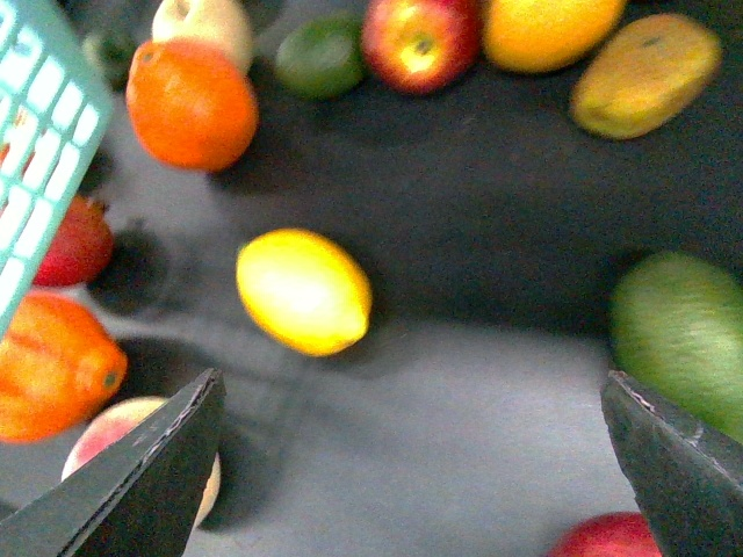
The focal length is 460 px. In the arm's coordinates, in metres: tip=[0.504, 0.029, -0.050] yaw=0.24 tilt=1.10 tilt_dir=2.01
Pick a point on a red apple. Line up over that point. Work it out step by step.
Red apple: pixel (419, 43)
Where the gripper would land: (498, 488)
Offset right in the image ≈ -0.009 m
Offset up in the image ≈ 0.253 m
Image right, in the arm's axes = (cos(yaw), sin(yaw)) = (cos(0.24), sin(0.24)) = (0.971, 0.238)
Image up, in the arm's axes = (-sin(yaw), cos(yaw)) = (-0.238, 0.971)
Move = offset right × image right + offset up × image up = -0.009 × (0.971, 0.238) + 0.253 × (-0.238, 0.971) = (-0.069, 0.244) m
Goal = tip + move = (0.504, 0.029) + (-0.069, 0.244) = (0.435, 0.273) m
Distance to move = √((-0.069)² + 0.244²) = 0.254 m
Lined up before the move (within 0.02 m)? 0.254 ≥ 0.02, so no
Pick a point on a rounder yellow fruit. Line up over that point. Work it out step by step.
Rounder yellow fruit: pixel (303, 289)
Where the gripper would land: (498, 488)
Offset right in the image ≈ -0.084 m
Offset up in the image ≈ 0.094 m
Image right, in the arm's axes = (cos(yaw), sin(yaw)) = (cos(0.24), sin(0.24)) = (0.971, 0.238)
Image up, in the arm's axes = (-sin(yaw), cos(yaw)) = (-0.238, 0.971)
Move = offset right × image right + offset up × image up = -0.084 × (0.971, 0.238) + 0.094 × (-0.238, 0.971) = (-0.104, 0.071) m
Goal = tip + move = (0.504, 0.029) + (-0.104, 0.071) = (0.400, 0.100) m
Distance to move = √((-0.104)² + 0.071²) = 0.126 m
Lined up before the move (within 0.02 m)? 0.126 ≥ 0.02, so no
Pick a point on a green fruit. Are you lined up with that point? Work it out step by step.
Green fruit: pixel (318, 66)
Where the gripper would land: (498, 488)
Offset right in the image ≈ -0.086 m
Offset up in the image ≈ 0.277 m
Image right, in the arm's axes = (cos(yaw), sin(yaw)) = (cos(0.24), sin(0.24)) = (0.971, 0.238)
Image up, in the arm's axes = (-sin(yaw), cos(yaw)) = (-0.238, 0.971)
Move = offset right × image right + offset up × image up = -0.086 × (0.971, 0.238) + 0.277 × (-0.238, 0.971) = (-0.149, 0.248) m
Goal = tip + move = (0.504, 0.029) + (-0.149, 0.248) = (0.355, 0.277) m
Distance to move = √((-0.149)² + 0.248²) = 0.289 m
Lined up (within 0.02 m)? 0.289 ≥ 0.02, so no
